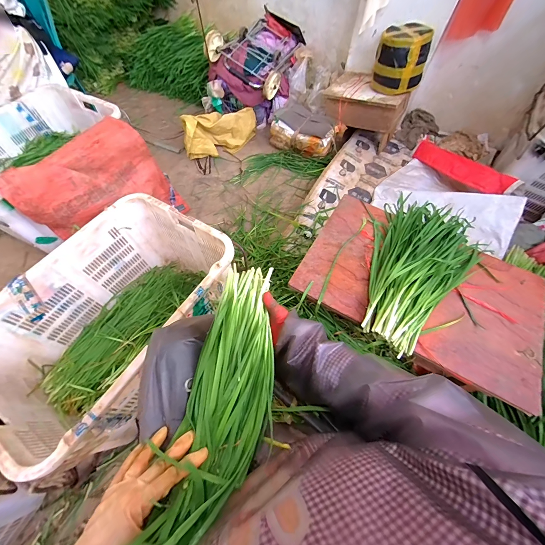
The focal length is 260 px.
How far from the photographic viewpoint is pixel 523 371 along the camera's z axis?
1.918 feet

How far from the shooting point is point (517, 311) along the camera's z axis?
660 millimetres

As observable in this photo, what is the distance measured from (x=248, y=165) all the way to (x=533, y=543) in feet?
5.262

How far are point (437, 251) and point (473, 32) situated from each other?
1.535m

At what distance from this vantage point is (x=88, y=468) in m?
0.780

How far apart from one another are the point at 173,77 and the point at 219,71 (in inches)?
20.64

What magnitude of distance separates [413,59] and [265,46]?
0.958 metres

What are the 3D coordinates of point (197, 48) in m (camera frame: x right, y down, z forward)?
(-0.542, -1.615, 1.844)

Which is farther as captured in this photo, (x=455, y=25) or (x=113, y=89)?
(x=113, y=89)

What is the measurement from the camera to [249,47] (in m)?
1.574

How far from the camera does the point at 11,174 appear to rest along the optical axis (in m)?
0.866

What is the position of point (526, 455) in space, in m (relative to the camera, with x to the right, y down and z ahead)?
(0.206, 0.149, 0.208)

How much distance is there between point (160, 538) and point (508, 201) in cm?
151.1

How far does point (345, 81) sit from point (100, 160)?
1.426m

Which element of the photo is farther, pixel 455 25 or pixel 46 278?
pixel 455 25

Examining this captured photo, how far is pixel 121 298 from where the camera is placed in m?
1.004

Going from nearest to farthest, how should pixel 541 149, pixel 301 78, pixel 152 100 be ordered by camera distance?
pixel 541 149 → pixel 301 78 → pixel 152 100

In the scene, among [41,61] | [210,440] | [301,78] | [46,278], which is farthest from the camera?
[301,78]

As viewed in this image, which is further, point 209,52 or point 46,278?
point 209,52

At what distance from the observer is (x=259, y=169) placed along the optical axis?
152.7 cm

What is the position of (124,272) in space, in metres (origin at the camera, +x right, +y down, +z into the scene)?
(-0.588, -0.001, 1.015)

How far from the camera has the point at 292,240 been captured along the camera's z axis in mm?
1198

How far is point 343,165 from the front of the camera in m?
1.444
